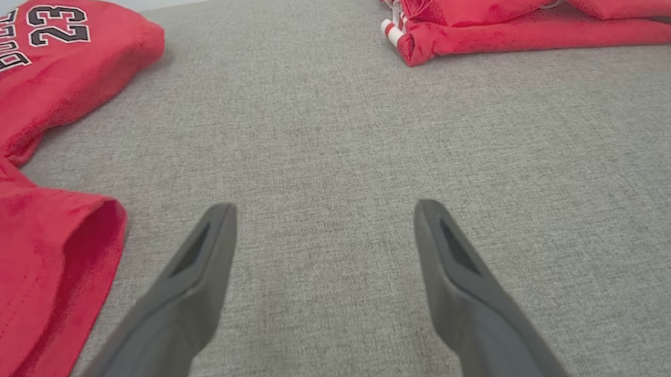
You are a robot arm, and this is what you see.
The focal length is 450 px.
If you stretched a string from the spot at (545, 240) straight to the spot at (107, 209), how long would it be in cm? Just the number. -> 17.9
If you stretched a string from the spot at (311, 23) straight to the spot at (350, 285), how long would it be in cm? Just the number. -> 23.8
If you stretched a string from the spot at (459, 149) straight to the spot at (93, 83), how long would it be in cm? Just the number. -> 20.5
